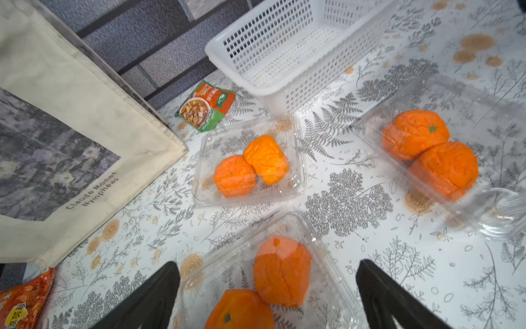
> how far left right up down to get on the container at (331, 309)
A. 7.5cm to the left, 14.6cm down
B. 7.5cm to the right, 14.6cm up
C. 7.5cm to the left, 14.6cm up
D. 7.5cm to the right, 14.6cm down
D
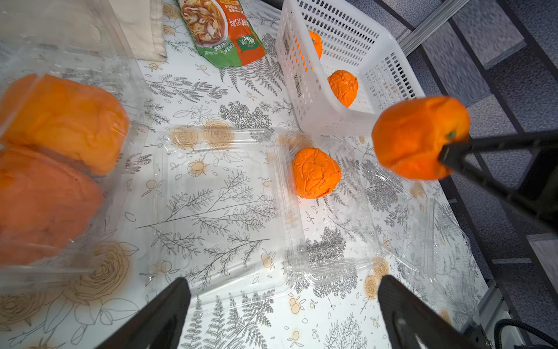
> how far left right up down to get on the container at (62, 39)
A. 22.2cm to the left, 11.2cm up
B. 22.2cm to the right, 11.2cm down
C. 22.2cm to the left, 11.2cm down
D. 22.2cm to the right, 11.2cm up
A
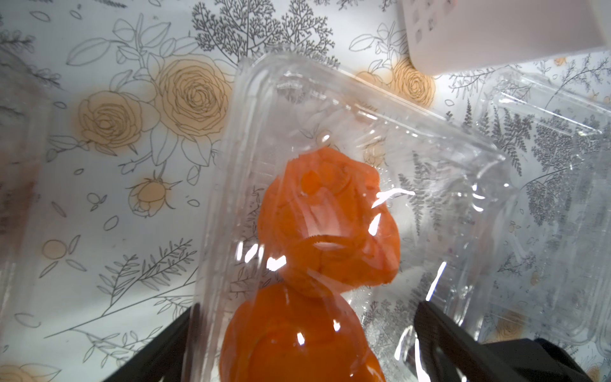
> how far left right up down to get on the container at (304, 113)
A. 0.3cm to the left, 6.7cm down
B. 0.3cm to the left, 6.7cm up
B
